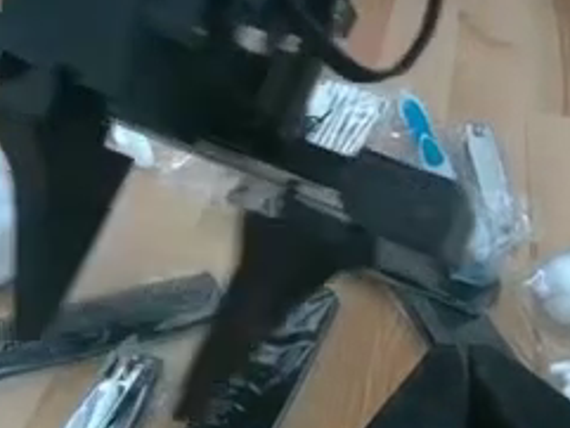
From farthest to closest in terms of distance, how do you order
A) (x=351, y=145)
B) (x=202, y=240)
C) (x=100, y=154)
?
(x=351, y=145) → (x=202, y=240) → (x=100, y=154)

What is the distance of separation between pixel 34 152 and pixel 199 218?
0.115 metres

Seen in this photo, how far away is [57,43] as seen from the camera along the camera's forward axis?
7.69 inches

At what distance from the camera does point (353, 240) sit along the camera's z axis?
0.706 feet

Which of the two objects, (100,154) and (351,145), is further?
(351,145)

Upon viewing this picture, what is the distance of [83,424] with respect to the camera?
27.2 cm

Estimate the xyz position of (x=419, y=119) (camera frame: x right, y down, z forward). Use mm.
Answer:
(71, -49, 398)

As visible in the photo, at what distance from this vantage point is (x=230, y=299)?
23.4cm

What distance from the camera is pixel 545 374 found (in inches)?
10.89

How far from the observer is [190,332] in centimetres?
30.3

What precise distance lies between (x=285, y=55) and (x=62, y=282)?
110 millimetres

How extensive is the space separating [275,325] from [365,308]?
0.078 m

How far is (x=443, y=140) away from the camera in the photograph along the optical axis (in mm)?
400

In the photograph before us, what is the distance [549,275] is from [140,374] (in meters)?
0.161

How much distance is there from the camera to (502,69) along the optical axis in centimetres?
45.9

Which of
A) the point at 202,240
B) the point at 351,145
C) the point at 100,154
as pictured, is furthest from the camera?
the point at 351,145

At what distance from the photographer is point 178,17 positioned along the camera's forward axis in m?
0.186

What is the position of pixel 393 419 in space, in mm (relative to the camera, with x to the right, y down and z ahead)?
(11, 21, 77)

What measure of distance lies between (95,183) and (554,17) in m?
0.371

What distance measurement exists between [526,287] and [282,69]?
0.500 ft

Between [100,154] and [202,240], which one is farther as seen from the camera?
[202,240]

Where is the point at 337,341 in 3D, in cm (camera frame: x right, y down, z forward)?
(2.1, 4.9, 29.6)
